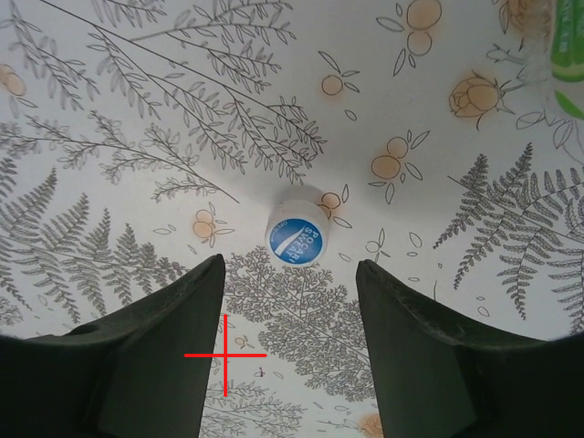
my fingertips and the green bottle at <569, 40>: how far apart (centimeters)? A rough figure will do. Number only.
12

